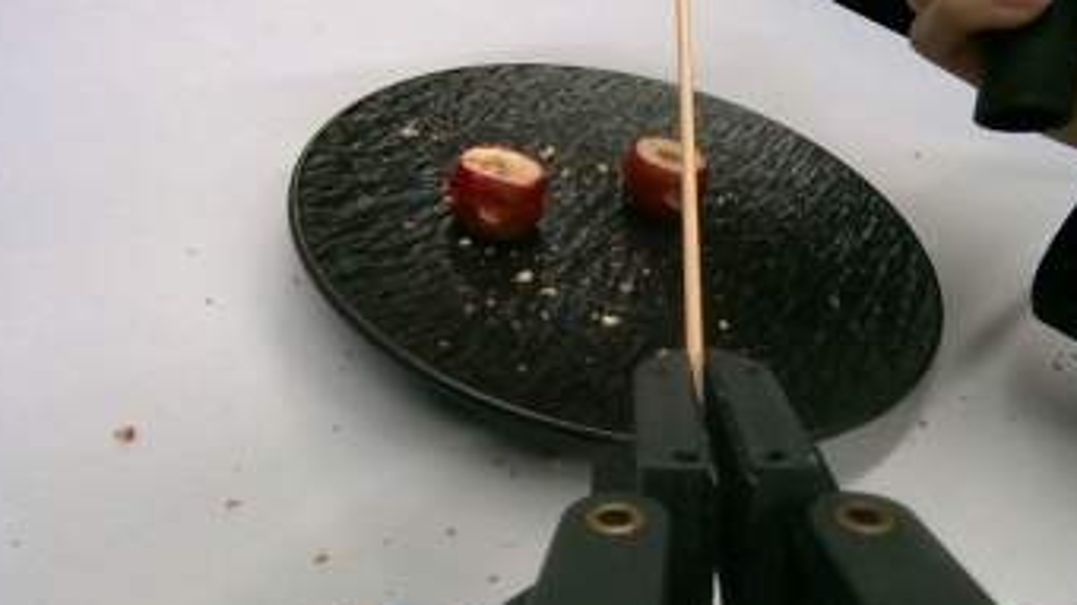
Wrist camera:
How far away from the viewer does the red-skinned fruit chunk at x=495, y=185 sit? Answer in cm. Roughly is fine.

Its depth is about 20 centimeters.

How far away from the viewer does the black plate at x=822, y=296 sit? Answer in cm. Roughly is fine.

Its depth is about 23 centimeters.

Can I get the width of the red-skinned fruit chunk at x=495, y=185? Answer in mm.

Around 30 millimeters, I'd say.

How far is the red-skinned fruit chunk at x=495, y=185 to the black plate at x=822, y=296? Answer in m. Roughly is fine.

Best guess: 0.11 meters.

